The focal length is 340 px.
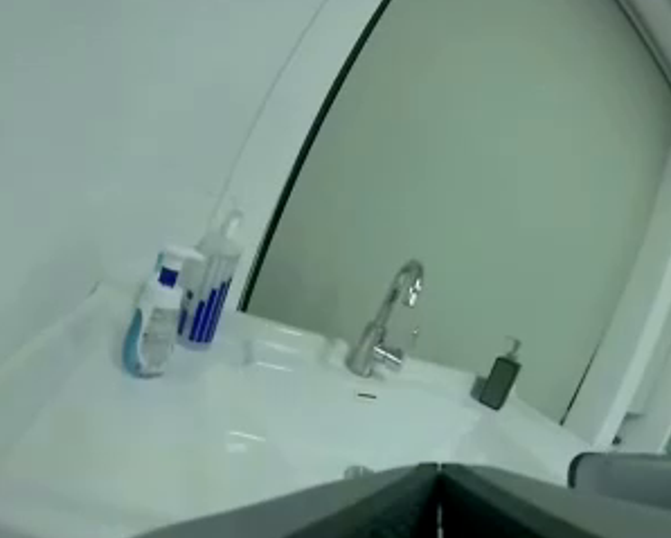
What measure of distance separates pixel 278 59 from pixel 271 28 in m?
0.064

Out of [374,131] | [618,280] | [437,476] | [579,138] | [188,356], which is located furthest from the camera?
[618,280]

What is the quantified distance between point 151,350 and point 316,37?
59.2 cm

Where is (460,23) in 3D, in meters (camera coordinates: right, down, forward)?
(0.309, -0.715, 0.824)

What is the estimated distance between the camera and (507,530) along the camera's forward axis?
59 millimetres

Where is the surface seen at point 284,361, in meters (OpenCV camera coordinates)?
(-0.095, 0.164, 0.618)

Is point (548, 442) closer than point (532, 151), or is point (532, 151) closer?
point (548, 442)

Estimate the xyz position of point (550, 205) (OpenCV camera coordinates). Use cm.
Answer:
(72.2, -23.6, 100.6)

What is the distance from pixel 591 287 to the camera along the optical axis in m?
1.140

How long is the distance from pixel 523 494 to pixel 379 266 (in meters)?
0.844

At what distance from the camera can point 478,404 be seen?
0.732 meters

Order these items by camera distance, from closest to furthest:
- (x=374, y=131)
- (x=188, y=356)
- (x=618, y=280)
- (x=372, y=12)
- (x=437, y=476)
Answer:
1. (x=437, y=476)
2. (x=188, y=356)
3. (x=372, y=12)
4. (x=374, y=131)
5. (x=618, y=280)

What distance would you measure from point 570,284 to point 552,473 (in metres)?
0.898

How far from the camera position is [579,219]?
105.3 cm

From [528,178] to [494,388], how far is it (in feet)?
2.243

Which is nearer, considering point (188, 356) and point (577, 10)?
point (188, 356)

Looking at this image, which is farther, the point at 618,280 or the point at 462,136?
the point at 618,280

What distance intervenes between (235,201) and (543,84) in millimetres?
1011

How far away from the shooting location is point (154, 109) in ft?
1.866

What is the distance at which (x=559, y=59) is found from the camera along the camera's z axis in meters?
0.911

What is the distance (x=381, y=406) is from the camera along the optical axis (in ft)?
2.033

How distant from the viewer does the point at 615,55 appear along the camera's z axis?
967 millimetres

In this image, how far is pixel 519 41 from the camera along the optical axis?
0.868 metres
